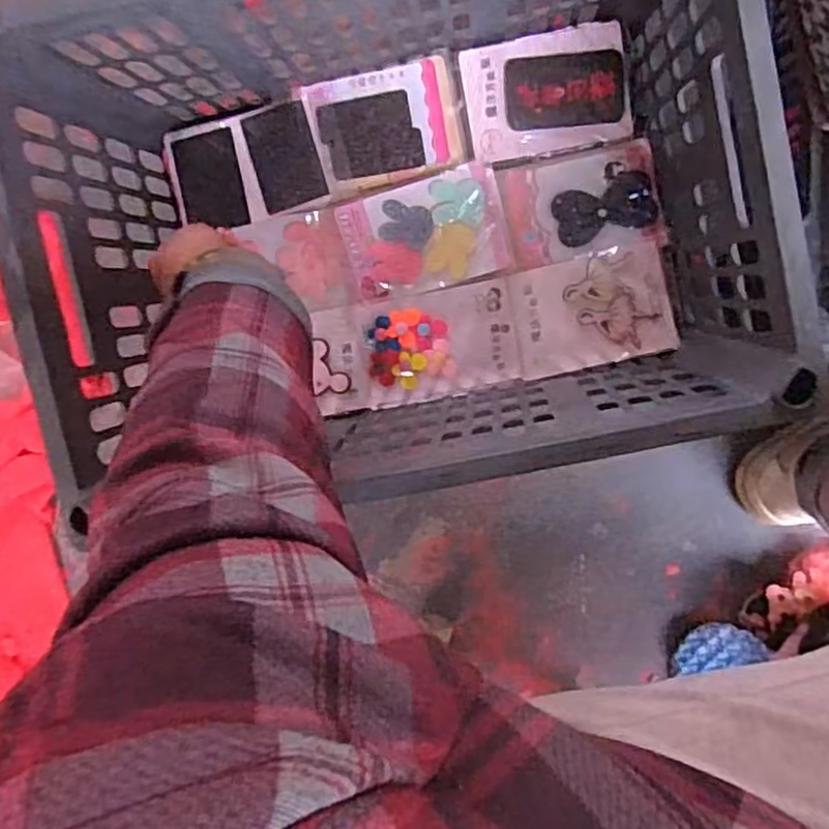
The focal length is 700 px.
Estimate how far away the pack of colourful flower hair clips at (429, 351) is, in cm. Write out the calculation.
Endpoints: (364, 360), (515, 328)
Actual size ≈ 13.7 cm
Size in the image = √((515 - 364)² + (360 - 328)²) = 154 px
Depth = focal length × actual size / size in the image = 700 × 13.7 / 154 = 62.3 cm
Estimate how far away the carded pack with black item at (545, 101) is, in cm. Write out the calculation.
Endpoints: (464, 110), (627, 78)
Actual size ≈ 14.3 cm
Size in the image = √((627 - 464)² + (110 - 78)²) = 166 px
Depth = focal length × actual size / size in the image = 700 × 14.3 / 166 = 60.3 cm
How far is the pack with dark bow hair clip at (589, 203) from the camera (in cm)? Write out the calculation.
Endpoints: (505, 223), (658, 190)
Actual size ≈ 13.6 cm
Size in the image = √((658 - 505)² + (223 - 190)²) = 157 px
Depth = focal length × actual size / size in the image = 700 × 13.6 / 157 = 60.6 cm
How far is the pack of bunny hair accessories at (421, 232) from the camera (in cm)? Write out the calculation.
Endpoints: (347, 257), (502, 209)
Actual size ≈ 14.3 cm
Size in the image = √((502 - 347)² + (257 - 209)²) = 162 px
Depth = focal length × actual size / size in the image = 700 × 14.3 / 162 = 61.8 cm
